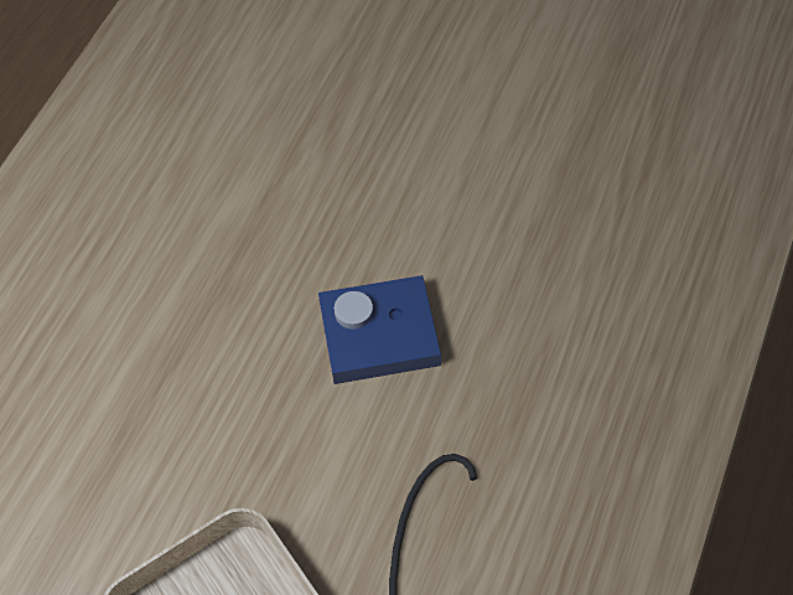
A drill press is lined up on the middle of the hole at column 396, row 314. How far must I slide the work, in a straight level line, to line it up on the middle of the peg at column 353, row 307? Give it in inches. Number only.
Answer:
1.2
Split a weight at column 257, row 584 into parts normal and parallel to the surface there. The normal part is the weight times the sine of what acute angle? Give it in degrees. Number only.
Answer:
90
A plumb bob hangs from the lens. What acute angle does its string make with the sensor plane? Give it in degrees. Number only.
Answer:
58
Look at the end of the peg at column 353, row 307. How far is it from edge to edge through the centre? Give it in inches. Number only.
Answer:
1.0
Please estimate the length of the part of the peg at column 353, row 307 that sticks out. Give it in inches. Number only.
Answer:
0.3
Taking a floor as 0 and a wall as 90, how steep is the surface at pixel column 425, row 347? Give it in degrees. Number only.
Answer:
0
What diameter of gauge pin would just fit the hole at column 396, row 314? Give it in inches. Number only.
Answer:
0.4
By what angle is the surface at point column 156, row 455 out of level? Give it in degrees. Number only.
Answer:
0
